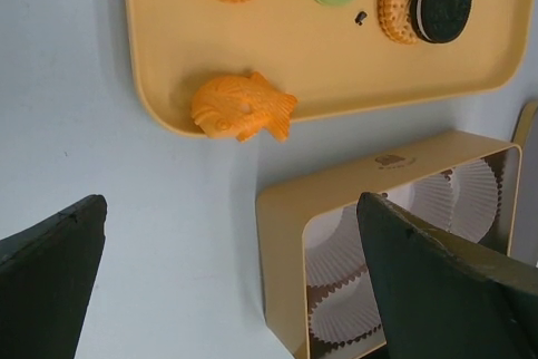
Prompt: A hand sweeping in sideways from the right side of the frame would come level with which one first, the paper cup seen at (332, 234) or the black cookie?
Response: the black cookie

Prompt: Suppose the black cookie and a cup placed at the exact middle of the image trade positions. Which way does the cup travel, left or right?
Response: right

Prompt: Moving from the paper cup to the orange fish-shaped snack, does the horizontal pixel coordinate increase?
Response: no

